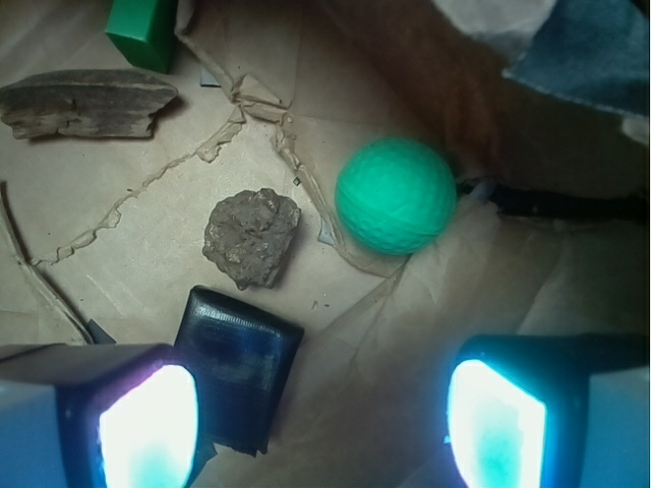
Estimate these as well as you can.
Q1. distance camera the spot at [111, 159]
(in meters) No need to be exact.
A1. 0.13 m.

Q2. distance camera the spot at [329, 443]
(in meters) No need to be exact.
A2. 0.13 m.

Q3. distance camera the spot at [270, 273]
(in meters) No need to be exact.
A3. 0.12 m.

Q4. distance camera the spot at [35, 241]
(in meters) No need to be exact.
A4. 0.13 m.

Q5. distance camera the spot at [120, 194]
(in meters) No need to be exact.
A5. 0.13 m.

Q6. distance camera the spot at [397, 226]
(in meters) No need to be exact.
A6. 0.10 m.

